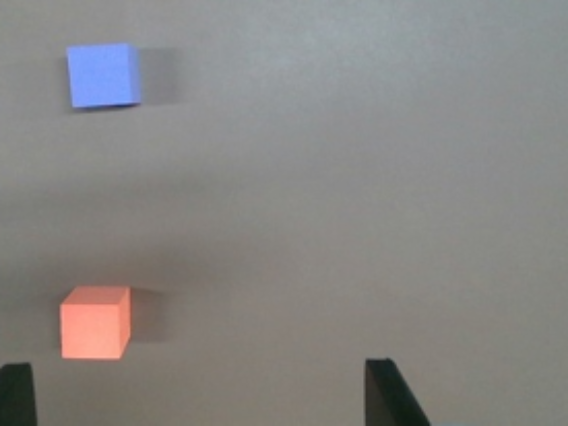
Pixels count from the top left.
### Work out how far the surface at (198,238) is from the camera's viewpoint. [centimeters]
63.8 centimeters

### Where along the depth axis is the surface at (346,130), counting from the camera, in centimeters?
62.3 centimeters

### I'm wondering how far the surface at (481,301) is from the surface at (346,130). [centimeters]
25.5 centimeters

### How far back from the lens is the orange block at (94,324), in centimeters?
59.0 centimeters

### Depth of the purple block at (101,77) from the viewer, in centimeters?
53.0 centimeters

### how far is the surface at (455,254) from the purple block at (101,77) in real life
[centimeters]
43.4 centimeters

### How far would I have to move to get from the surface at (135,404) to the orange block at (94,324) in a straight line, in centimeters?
14.3 centimeters

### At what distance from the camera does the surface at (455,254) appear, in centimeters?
66.3 centimeters

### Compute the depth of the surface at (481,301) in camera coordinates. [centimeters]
67.7 centimeters

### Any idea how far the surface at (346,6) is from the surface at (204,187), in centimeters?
25.1 centimeters

